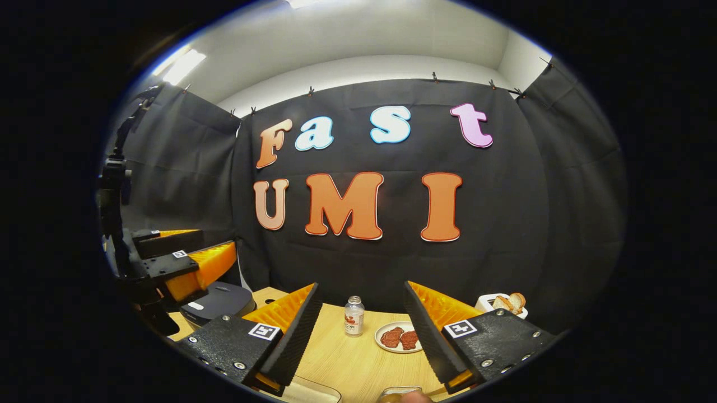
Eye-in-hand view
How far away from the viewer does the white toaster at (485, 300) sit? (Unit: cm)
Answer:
Around 39.3 centimeters.
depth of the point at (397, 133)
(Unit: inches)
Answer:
Around 28.3 inches.
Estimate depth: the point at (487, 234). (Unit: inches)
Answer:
Around 23.0 inches.
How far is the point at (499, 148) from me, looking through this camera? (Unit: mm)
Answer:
Around 584 millimeters.
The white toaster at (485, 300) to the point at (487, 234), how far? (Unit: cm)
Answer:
Around 30.7 centimeters.
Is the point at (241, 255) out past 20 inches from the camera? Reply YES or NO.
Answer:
YES.
